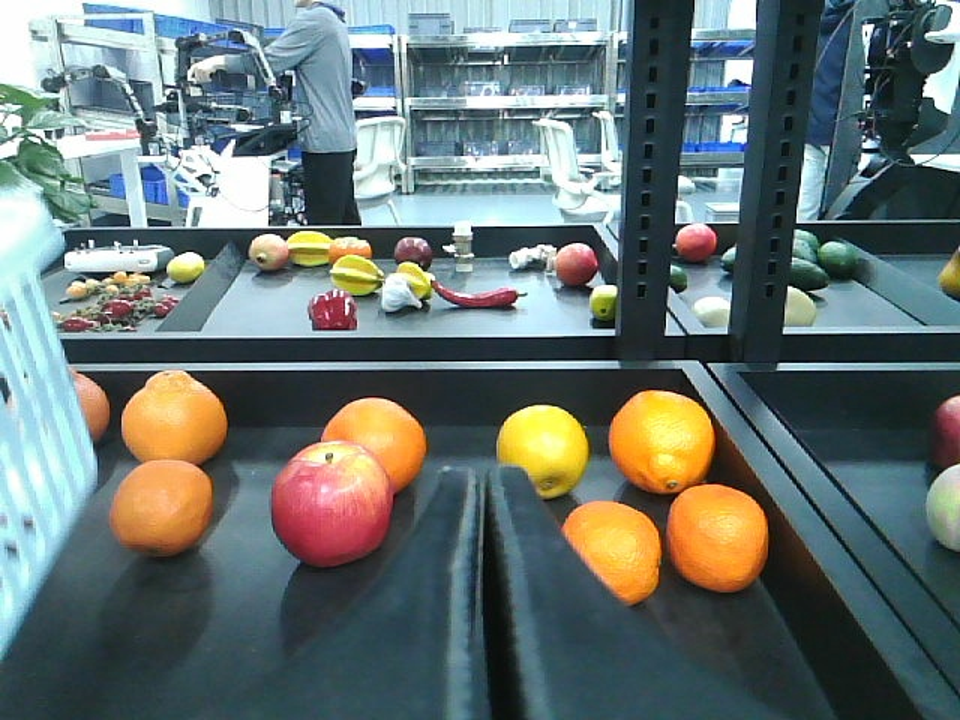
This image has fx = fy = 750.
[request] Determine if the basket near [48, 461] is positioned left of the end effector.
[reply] yes
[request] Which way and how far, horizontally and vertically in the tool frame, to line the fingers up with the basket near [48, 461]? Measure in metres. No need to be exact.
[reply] left by 0.25 and down by 0.15
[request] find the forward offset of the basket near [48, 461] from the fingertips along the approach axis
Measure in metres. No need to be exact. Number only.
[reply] 0.28
